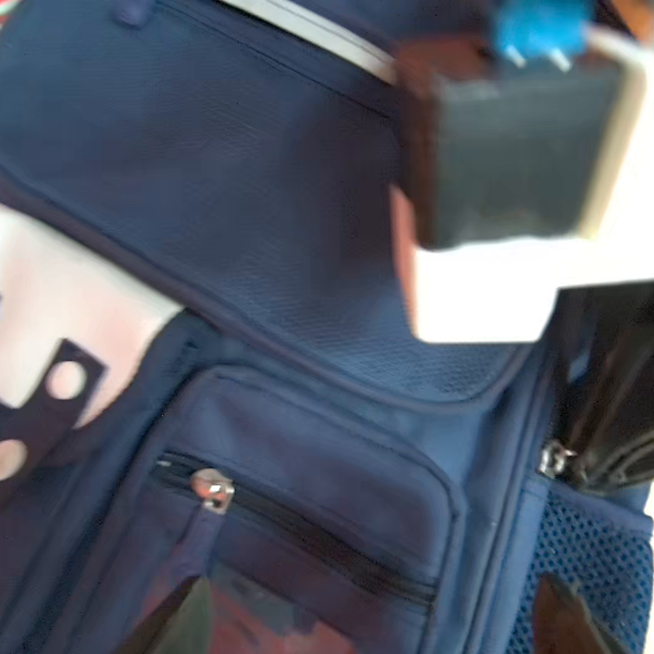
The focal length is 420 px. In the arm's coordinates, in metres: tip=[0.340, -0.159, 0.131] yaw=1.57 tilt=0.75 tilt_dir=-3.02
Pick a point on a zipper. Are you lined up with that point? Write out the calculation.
Zipper: pixel (180, 469)
Spot straight below the gripper: (381, 561)
Error right in the image ≈ -0.075 m
Error up in the image ≈ 0.030 m
Image right, in the arm's axes = (cos(yaw), sin(yaw)) = (cos(1.57), sin(1.57)) = (0.001, 1.000)
Image up, in the arm's axes = (-sin(yaw), cos(yaw)) = (-1.000, 0.001)
Move = error right · image right + error up · image up = -0.075 · (0.001, 1.000) + 0.030 · (-1.000, 0.001) = (-0.030, -0.075) m
Goal = tip + move = (0.340, -0.159) + (-0.030, -0.075) = (0.310, -0.234) m
Length of the move = √((-0.030)² + (-0.075)²) = 0.081 m
Lined up (within 0.02 m)? 0.081 ≥ 0.02, so no
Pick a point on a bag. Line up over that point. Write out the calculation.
Bag: pixel (105, 311)
Spot straight below the gripper: (381, 561)
Error right in the image ≈ -0.106 m
Error up in the image ≈ 0.087 m
Image right, in the arm's axes = (cos(yaw), sin(yaw)) = (cos(1.57), sin(1.57)) = (0.001, 1.000)
Image up, in the arm's axes = (-sin(yaw), cos(yaw)) = (-1.000, 0.001)
Move = error right · image right + error up · image up = -0.106 · (0.001, 1.000) + 0.087 · (-1.000, 0.001) = (-0.087, -0.106) m
Goal = tip + move = (0.340, -0.159) + (-0.087, -0.106) = (0.253, -0.265) m
Length of the move = √((-0.087)² + (-0.106)²) = 0.137 m
Lined up before moving (within 0.02 m)? 0.137 ≥ 0.02, so no
